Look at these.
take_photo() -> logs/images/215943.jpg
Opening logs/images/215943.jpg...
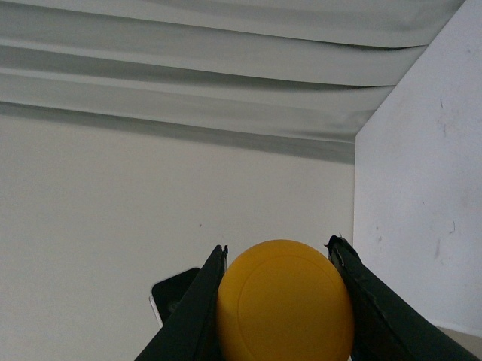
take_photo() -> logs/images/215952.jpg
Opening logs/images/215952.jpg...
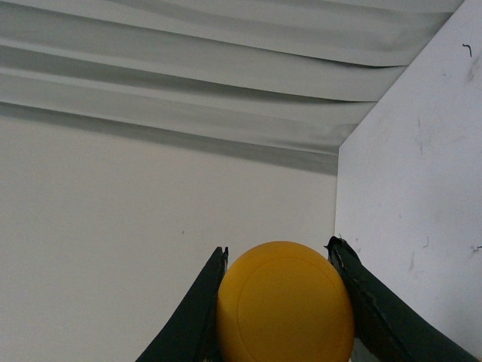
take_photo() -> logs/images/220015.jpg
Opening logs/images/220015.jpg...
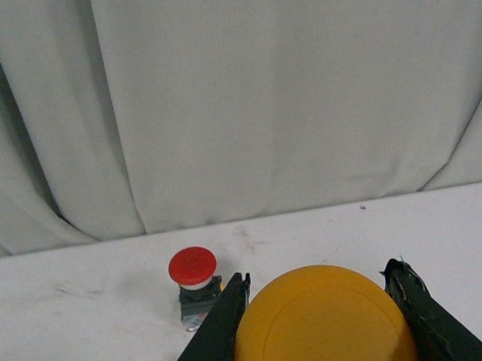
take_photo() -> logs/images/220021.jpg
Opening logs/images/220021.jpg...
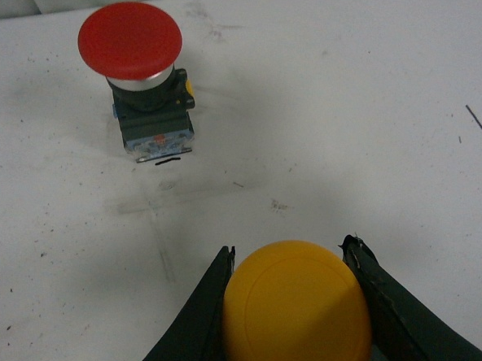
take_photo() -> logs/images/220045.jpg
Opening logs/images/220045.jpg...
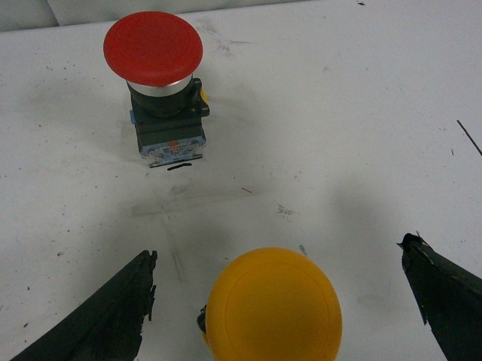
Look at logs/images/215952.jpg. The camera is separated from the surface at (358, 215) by 69.8 centimetres.
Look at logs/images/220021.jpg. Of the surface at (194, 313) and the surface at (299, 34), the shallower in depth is the surface at (194, 313).
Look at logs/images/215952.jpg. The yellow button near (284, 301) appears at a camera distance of 7.4 centimetres.
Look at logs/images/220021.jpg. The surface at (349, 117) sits 21.0 centimetres from the camera.
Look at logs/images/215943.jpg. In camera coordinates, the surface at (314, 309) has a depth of 7.4 centimetres.
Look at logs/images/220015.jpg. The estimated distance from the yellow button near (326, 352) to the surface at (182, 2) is 26.2 centimetres.
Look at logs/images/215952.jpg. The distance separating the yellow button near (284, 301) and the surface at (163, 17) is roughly 52.1 centimetres.
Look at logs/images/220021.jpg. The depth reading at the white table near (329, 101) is 21.4 centimetres.
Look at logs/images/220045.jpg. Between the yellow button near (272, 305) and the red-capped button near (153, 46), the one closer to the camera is the yellow button.
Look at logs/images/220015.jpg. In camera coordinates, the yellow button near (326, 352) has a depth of 7.3 centimetres.
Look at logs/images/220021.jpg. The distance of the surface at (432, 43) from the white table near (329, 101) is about 10.9 centimetres.
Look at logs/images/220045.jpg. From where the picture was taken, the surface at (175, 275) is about 15.6 centimetres away.
